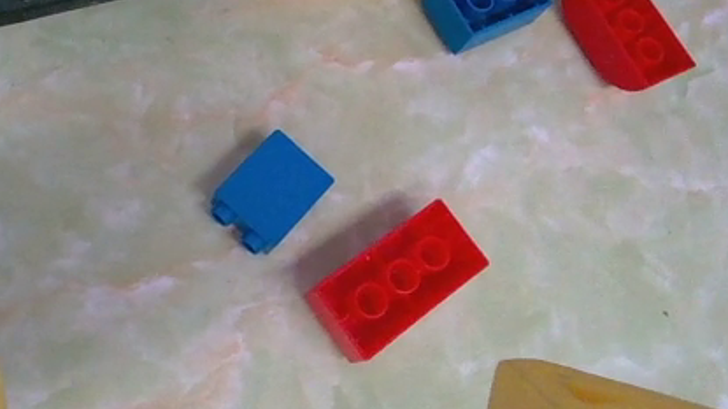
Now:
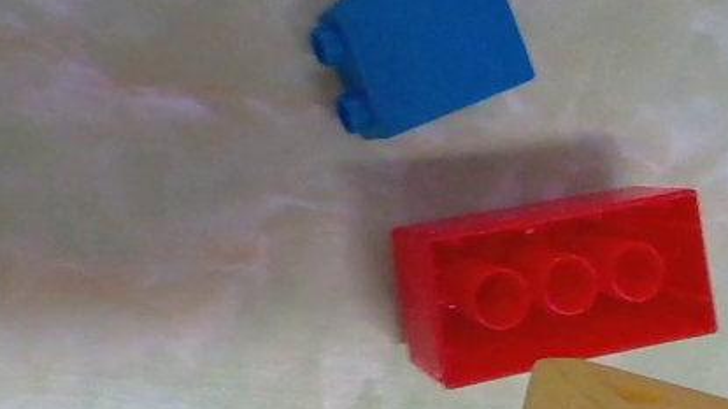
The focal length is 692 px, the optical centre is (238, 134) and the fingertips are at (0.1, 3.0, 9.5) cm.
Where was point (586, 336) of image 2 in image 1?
[425, 298]
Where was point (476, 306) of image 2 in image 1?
[361, 310]
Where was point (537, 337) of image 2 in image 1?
[400, 311]
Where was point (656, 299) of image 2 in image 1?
[451, 262]
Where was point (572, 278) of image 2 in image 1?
[403, 272]
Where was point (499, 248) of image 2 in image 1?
[358, 275]
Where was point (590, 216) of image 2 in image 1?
[395, 236]
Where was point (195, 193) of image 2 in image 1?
[189, 327]
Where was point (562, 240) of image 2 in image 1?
[388, 255]
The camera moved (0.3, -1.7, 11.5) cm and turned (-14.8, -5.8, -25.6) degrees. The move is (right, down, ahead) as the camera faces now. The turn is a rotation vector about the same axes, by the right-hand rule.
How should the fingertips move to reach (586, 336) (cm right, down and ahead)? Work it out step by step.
Match in image 1: (425, 298)
Lens distortion: small
Corrected for the turn = (425, 298) rotated by (14.8, 5.8, 25.6) degrees = (441, 202)
Disparity in x = 441 - 586 = -145 px
Pixels from centre = 441 - 238 = 203 px
Depth = (focal length * move right - pixels from centre * move ahead) / disparity = (692 * 0.3 - 203 * 11.5) / (-145) = (207.6 - 2334.5) / (-145) = -2126.9 / (-145) = 14.7 cm
Right of the camera = (x - centre x) * depth / focal length = (586 - 238) * 14.7 / 692 = 7.4 cm
Down from the camera = (y - centre y) * depth / focal length = (336 - 134) * 14.7 / 692 = 4.3 cm
From the fingertips = (right, down, depth) - fingertips = (7.4, 4.3, 14.7) - (0.1, 3.0, 9.5) = (7.3, 1.3, 5.2) cm
Between the fingers? no
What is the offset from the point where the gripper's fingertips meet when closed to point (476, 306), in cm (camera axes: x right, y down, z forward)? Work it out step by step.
Match in image 1: (361, 310)
Lens distortion: small
Corrected for the turn = (361, 310) rotated by (14.8, 5.8, 25.6) degrees = (378, 185)
Disparity in y = 185 - 306 = -121 px
Pixels from centre = 185 - 134 = 51 px
Depth = (focal length * move down - pixels from centre * move ahead) / disparity = (692 * (-1.7) - 51 * 11.5) / (-121) = (-1176.4 - 586.5) / (-121) = -1762.9 / (-121) = 14.6 cm
Right of the camera = (x - centre x) * depth / focal length = (476 - 238) * 14.6 / 692 = 5.0 cm
Down from the camera = (y - centre y) * depth / focal length = (306 - 134) * 14.6 / 692 = 3.6 cm
From the fingertips = (right, down, depth) - fingertips = (5.0, 3.6, 14.6) - (0.1, 3.0, 9.5) = (4.9, 0.6, 5.1) cm
Between the fingers? no
